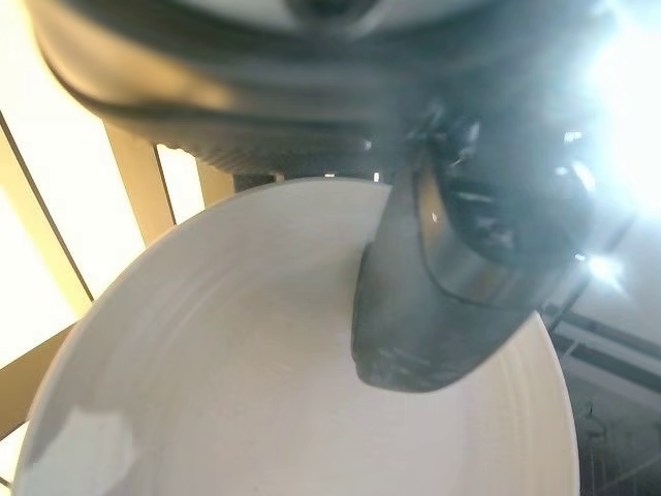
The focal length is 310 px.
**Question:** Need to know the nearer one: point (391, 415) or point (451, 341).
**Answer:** Point (451, 341)

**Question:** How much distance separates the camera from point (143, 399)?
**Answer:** 86 millimetres

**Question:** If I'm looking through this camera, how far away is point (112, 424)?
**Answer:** 80 millimetres

